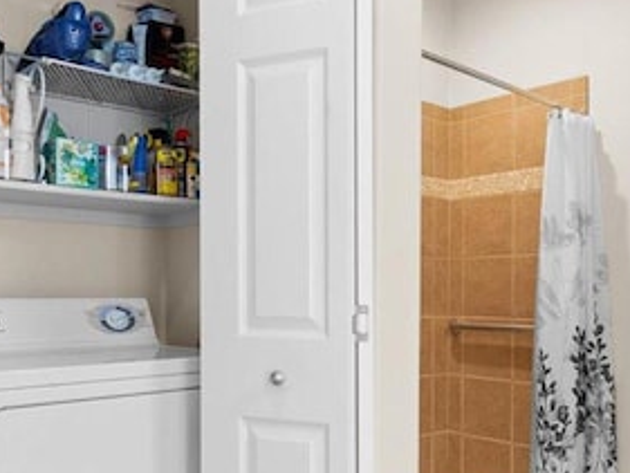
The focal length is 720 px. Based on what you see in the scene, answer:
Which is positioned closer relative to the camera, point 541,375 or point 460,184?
point 541,375

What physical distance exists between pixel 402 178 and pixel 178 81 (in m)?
0.76

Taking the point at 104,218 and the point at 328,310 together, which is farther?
the point at 104,218

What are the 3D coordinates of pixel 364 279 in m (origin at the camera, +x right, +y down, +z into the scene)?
(0.10, 0.09, 1.43)

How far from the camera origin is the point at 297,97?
1.52 m

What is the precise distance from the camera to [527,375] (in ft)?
10.6

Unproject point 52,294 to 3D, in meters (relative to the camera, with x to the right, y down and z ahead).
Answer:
(-0.76, 0.18, 2.13)

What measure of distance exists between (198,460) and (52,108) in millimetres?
1102

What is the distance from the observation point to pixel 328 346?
4.69 ft

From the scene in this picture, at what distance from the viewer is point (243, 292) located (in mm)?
1562

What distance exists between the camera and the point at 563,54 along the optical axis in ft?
10.3

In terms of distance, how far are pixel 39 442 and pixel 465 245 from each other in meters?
2.50

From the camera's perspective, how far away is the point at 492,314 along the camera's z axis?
3386 mm

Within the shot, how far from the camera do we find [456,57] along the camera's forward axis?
3671mm

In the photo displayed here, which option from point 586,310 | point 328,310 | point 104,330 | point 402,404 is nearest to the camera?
point 328,310

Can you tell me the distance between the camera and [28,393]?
149 centimetres

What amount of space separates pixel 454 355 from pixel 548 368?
0.82 m

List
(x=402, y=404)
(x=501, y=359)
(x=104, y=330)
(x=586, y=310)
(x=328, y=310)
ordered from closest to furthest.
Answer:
(x=328, y=310), (x=402, y=404), (x=104, y=330), (x=586, y=310), (x=501, y=359)

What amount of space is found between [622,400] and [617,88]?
127cm

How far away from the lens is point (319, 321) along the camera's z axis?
57.1 inches

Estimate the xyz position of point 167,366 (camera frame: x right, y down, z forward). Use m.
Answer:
(-0.34, 0.31, 1.69)

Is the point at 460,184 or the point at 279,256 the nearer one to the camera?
the point at 279,256

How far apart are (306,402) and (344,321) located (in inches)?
7.6
